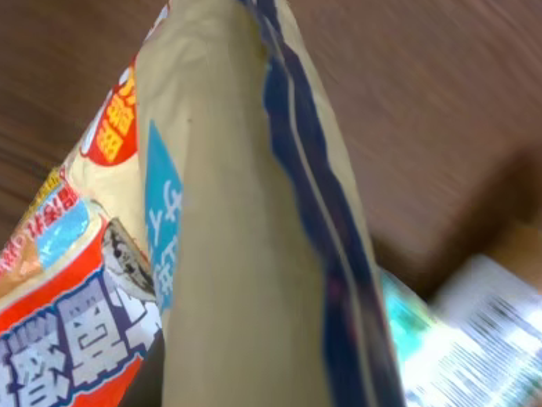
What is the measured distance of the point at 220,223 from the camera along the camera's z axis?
63 mm

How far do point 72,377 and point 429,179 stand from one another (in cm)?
19.8

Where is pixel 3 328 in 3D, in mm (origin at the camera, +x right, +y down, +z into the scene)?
(-75, 36, 117)

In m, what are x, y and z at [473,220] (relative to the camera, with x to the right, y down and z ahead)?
(0.110, 0.009, 0.267)

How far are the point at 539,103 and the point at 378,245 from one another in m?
0.110

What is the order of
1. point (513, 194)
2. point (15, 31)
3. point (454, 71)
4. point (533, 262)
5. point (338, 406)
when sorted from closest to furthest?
point (338, 406) → point (15, 31) → point (454, 71) → point (533, 262) → point (513, 194)

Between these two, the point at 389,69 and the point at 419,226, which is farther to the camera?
the point at 419,226

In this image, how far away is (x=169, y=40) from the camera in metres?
0.084

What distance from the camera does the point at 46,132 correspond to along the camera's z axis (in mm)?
160

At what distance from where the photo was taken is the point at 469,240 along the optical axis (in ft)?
0.893

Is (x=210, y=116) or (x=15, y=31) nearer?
(x=210, y=116)

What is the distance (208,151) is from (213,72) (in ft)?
0.048

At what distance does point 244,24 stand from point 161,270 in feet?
0.143

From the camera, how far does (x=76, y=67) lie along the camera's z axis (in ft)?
0.511

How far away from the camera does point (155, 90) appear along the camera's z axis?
8.2 centimetres

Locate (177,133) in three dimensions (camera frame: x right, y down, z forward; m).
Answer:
(-0.016, -0.012, 0.074)

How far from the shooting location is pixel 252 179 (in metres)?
0.065

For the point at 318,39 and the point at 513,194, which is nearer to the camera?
the point at 318,39

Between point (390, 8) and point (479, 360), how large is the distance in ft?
0.580

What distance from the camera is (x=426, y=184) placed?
0.244 metres

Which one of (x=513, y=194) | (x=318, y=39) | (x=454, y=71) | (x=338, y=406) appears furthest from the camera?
(x=513, y=194)

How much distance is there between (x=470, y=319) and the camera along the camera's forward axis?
0.251m
